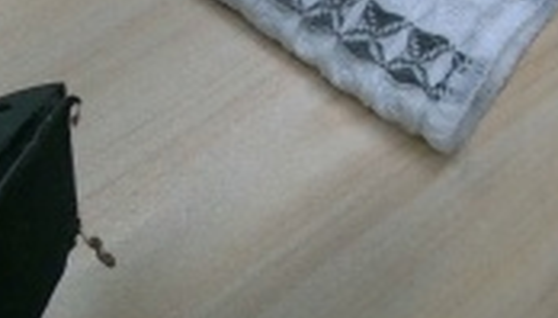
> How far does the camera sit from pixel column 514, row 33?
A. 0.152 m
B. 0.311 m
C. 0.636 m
A. 0.152 m
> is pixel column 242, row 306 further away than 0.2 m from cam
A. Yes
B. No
B. No
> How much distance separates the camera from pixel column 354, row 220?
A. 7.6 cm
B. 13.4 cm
B. 13.4 cm
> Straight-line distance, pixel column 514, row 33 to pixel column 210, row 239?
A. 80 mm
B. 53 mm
A. 80 mm
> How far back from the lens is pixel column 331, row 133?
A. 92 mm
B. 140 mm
B. 140 mm
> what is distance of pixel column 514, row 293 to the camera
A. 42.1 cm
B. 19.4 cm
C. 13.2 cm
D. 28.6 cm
C. 13.2 cm
